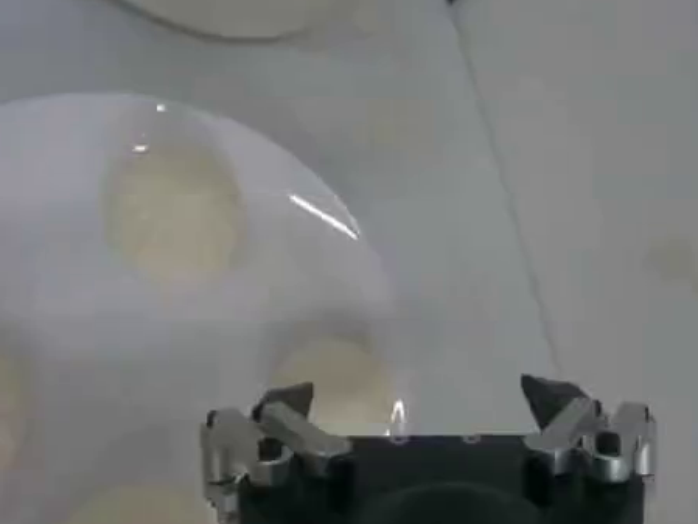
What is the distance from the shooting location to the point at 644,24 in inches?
15.94

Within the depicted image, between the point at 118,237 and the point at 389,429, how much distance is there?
21.3 centimetres

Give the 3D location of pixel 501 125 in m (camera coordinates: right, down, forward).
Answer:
(0.167, -0.149, 0.542)

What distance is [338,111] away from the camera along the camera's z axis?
17.39 inches

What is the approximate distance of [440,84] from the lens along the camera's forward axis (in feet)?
1.758

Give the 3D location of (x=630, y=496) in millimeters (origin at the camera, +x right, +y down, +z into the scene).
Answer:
(68, 57, 115)

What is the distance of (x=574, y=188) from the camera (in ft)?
1.550

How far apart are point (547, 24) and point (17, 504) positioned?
544mm

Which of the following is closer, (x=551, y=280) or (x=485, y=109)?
(x=551, y=280)

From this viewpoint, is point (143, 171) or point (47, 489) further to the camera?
point (143, 171)

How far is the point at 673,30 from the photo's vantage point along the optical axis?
38.5 centimetres

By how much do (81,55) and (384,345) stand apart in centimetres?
27.7

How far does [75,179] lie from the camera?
29.5cm

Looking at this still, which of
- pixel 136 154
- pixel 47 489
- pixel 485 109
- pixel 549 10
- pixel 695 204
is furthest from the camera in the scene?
pixel 485 109

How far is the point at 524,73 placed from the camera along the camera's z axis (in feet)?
1.668

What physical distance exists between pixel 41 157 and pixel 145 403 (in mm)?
142

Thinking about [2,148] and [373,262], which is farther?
[373,262]

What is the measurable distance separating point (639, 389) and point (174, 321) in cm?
39.1

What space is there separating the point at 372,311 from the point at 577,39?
1.064 ft

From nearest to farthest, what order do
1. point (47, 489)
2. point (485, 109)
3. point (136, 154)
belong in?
point (47, 489) < point (136, 154) < point (485, 109)

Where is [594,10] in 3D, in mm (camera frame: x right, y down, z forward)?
(223, -229, 441)

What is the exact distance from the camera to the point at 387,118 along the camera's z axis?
47.5cm

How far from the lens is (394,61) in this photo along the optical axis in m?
0.505
